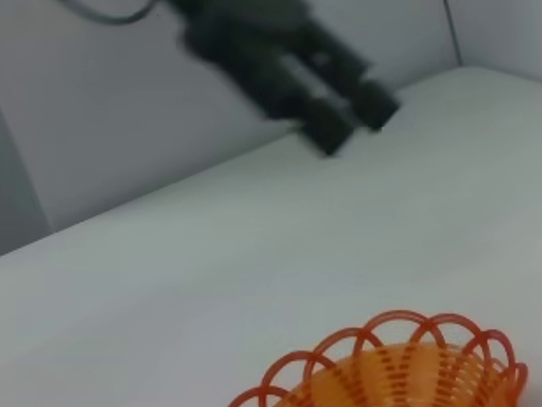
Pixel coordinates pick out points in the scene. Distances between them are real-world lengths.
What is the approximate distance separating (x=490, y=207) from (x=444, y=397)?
0.241m

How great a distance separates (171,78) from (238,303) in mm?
302

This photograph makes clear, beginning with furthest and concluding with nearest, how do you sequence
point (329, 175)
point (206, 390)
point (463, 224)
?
point (329, 175) > point (463, 224) > point (206, 390)

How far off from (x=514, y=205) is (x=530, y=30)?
234 millimetres

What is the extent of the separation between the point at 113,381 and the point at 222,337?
2.73 inches

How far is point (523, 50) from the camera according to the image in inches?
35.18

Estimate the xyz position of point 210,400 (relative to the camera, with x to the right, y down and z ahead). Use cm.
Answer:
(-3.3, 10.7, 58.3)

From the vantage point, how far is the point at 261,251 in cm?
74.3

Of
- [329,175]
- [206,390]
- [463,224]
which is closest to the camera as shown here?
[206,390]

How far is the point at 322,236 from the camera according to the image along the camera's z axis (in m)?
0.734

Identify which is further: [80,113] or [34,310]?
[80,113]

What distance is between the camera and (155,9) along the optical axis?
89.5 centimetres

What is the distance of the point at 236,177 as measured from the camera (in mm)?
902

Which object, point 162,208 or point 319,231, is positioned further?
point 162,208

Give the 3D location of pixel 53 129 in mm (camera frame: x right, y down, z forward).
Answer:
(-184, -63, 899)

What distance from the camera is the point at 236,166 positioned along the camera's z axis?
0.926m

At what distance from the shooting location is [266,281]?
2.295ft

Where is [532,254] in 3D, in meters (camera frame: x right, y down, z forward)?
(0.151, 0.029, 0.623)

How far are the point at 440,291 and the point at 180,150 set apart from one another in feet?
1.257

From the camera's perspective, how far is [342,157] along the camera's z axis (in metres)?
0.867

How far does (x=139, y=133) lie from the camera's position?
3.032 ft

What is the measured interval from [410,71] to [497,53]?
0.091 metres

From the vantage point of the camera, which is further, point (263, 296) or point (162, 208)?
point (162, 208)
